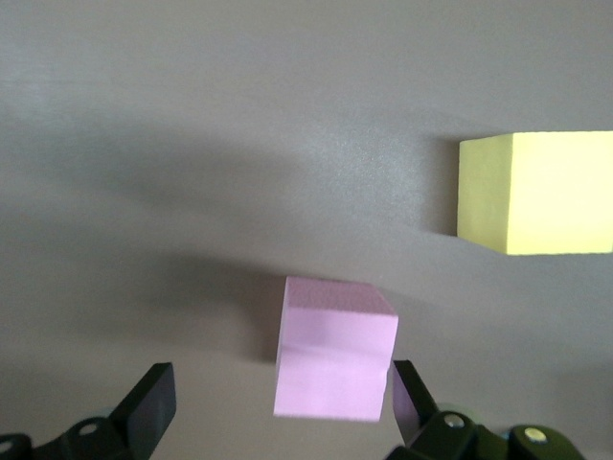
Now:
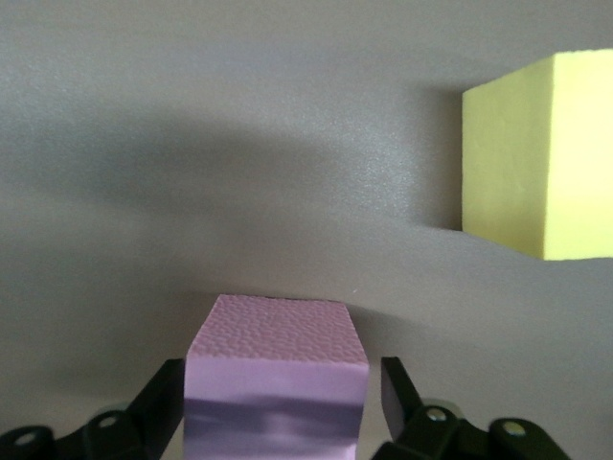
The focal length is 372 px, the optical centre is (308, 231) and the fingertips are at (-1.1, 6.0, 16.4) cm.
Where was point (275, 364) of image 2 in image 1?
[341, 314]
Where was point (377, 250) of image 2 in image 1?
[397, 248]
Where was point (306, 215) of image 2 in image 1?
[349, 222]
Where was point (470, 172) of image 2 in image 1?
[463, 196]
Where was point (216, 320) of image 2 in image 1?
[292, 290]
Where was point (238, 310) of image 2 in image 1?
[305, 286]
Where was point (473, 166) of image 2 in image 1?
[465, 192]
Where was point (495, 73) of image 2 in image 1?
[484, 129]
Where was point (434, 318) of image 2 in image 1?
[436, 298]
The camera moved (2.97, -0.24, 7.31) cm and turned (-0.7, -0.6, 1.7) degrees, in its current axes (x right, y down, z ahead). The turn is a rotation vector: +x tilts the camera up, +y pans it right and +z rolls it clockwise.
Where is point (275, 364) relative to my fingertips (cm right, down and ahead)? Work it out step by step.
Match in image 1: (341, 314)
Lens distortion: small
Without the rotation = (341, 314) rotated by (0.7, 0.6, -1.7) degrees = (347, 308)
Parallax in x = 347 - 275 = 72 px
Pixels from centre = 347 - 308 = 39 px
Depth = (focal length * move right - pixels from centre * move ahead) / parallax = (372 * 2.97 - 39 * 7.31) / 72 = (1104.84 - 285.09) / 72 = 819.75 / 72 = 11.4 cm
Right of the camera = (x - centre x) * depth / focal length = (275 - 308) * 11.4 / 372 = -1.0 cm
Down from the camera = (y - centre y) * depth / focal length = (364 - 231) * 11.4 / 372 = 4.1 cm
From the fingertips = (right, down, depth) - fingertips = (-1.0, 4.1, 11.4) - (-1.1, 6.0, 16.4) = (0.1, -1.9, -5.0) cm
Would closing now pinch that exact spot? no
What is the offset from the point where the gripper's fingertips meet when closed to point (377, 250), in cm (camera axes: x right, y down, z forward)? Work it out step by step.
Match in image 1: (397, 248)
Lens distortion: small
Without the rotation = (397, 248) rotated by (0.7, 0.6, -1.7) degrees = (401, 241)
Parallax in x = 401 - 377 = 24 px
Pixels from centre = 401 - 308 = 93 px
Depth = (focal length * move right - pixels from centre * move ahead) / parallax = (372 * 2.97 - 93 * 7.31) / 24 = (1104.84 - 679.83) / 24 = 425.01 / 24 = 17.7 cm
Right of the camera = (x - centre x) * depth / focal length = (377 - 308) * 17.7 / 372 = 3.3 cm
Down from the camera = (y - centre y) * depth / focal length = (250 - 231) * 17.7 / 372 = 0.9 cm
From the fingertips = (right, down, depth) - fingertips = (3.3, 0.9, 17.7) - (-1.1, 6.0, 16.4) = (4.4, -5.1, 1.3) cm
Would closing now pinch that exact spot? no
